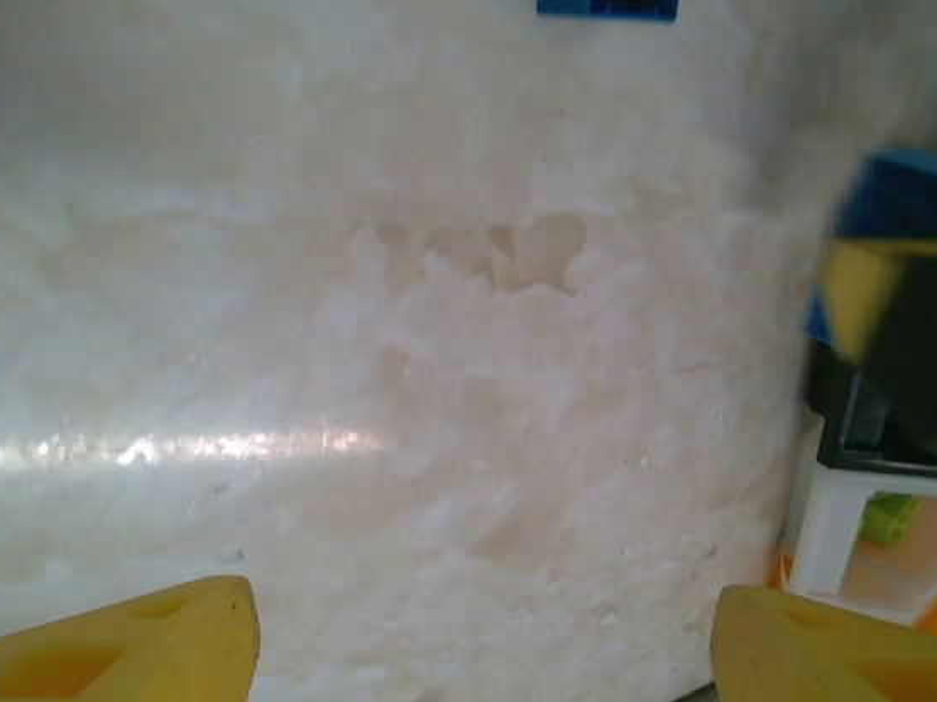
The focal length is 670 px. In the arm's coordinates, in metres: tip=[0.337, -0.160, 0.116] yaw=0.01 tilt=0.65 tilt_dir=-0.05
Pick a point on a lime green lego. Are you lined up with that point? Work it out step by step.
Lime green lego: pixel (890, 515)
Going straight down, the gripper lands at: (240, 352)
Gap right in the picture ≈ 0.357 m
Gap up in the picture ≈ -0.199 m
Picture right, in the arm's axes = (cos(yaw), sin(yaw)) = (cos(0.01), sin(0.01)) = (1.000, 0.010)
Picture up, in the arm's axes = (-sin(yaw), cos(yaw)) = (-0.010, 1.000)
Move = gap right * picture right + gap up * picture up = 0.357 * (1.000, 0.010) + (-0.199) * (-0.010, 1.000) = (0.359, -0.195) m
Target = tip + move = (0.337, -0.160) + (0.359, -0.195) = (0.696, -0.355) m
Length of the move = sqrt(0.359^2 + (-0.195)^2) = 0.409 m
Lined up (within 0.02 m)? 0.409 >= 0.02, so no
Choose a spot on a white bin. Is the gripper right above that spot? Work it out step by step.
White bin: pixel (831, 526)
Going straight down, the gripper lands at: (240, 352)
Gap right in the picture ≈ 0.286 m
Gap up in the picture ≈ -0.176 m
Picture right, in the arm's axes = (cos(yaw), sin(yaw)) = (cos(0.01), sin(0.01)) = (1.000, 0.010)
Picture up, in the arm's axes = (-sin(yaw), cos(yaw)) = (-0.010, 1.000)
Move = gap right * picture right + gap up * picture up = 0.286 * (1.000, 0.010) + (-0.176) * (-0.010, 1.000) = (0.288, -0.173) m
Target = tip + move = (0.337, -0.160) + (0.288, -0.173) = (0.625, -0.333) m
Length of the move = sqrt(0.288^2 + (-0.173)^2) = 0.336 m
Lined up (within 0.02 m)? 0.336 >= 0.02, so no
